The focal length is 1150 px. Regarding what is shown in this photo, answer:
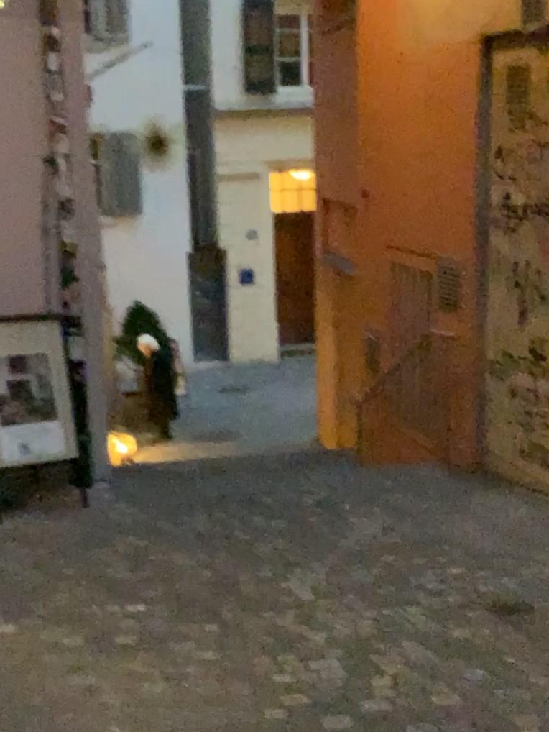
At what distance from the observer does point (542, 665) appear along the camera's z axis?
3.90 m

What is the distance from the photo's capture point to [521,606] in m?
4.54

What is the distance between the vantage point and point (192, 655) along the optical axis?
418 cm

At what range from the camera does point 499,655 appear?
4026 millimetres

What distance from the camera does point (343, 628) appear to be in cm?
441

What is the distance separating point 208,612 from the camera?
15.3 ft
